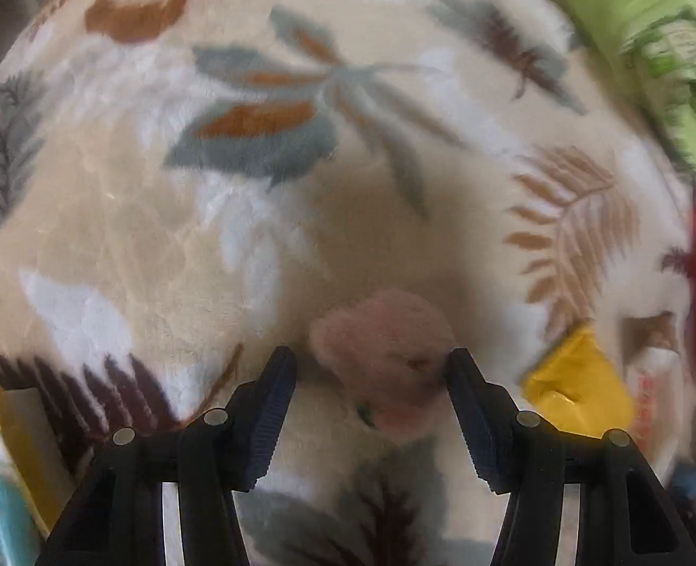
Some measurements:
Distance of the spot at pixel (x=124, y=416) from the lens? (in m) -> 0.102 meters
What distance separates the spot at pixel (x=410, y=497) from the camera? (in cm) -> 12.0 centimeters
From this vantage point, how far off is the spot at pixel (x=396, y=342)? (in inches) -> 4.8 inches
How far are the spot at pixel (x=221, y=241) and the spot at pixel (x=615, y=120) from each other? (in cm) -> 32.8 centimeters
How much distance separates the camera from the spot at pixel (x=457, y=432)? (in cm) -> 12.9 centimeters
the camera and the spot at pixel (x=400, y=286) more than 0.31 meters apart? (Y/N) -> N
